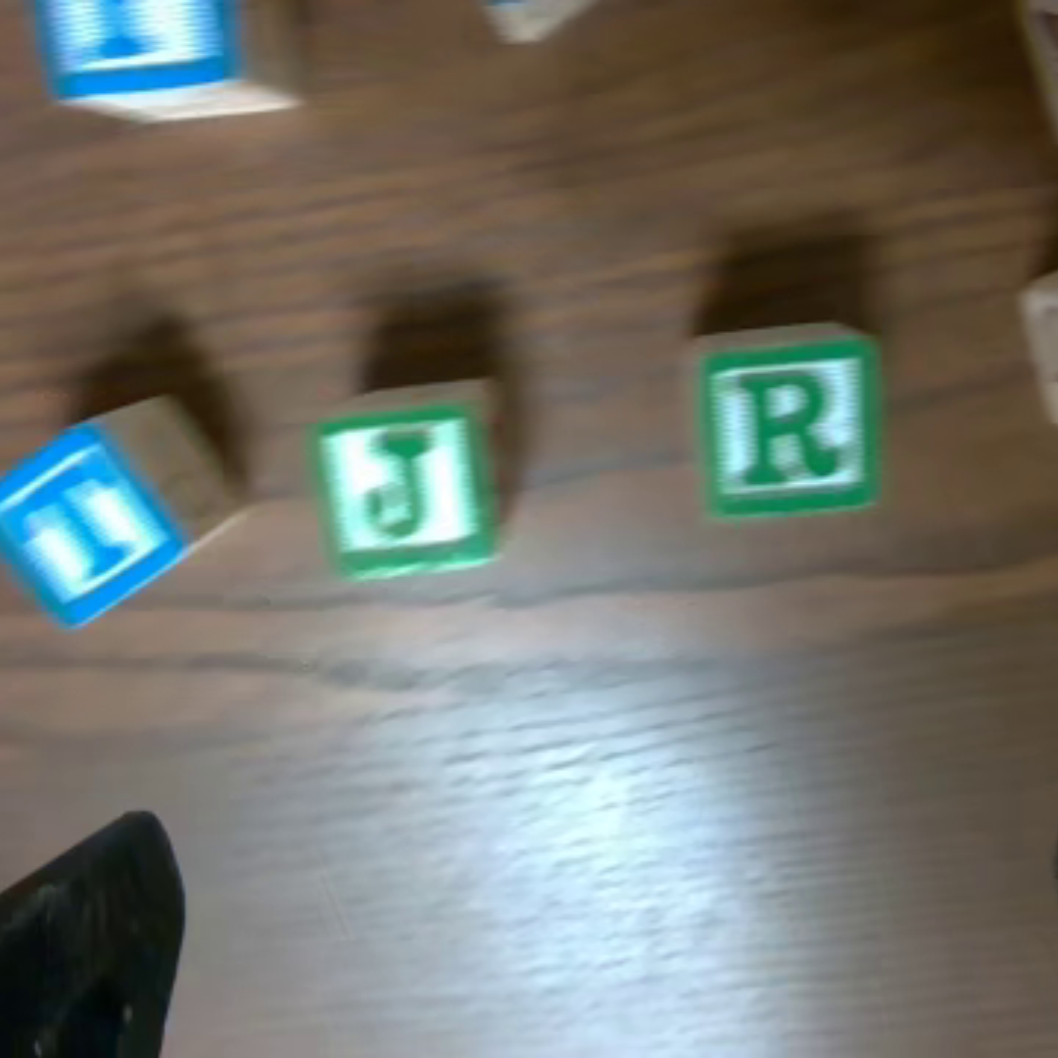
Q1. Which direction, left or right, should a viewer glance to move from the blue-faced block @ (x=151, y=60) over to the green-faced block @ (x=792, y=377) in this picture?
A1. right

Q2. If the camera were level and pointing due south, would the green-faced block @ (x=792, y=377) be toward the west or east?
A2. west

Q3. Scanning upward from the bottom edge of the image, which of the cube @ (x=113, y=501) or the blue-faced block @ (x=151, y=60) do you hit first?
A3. the cube

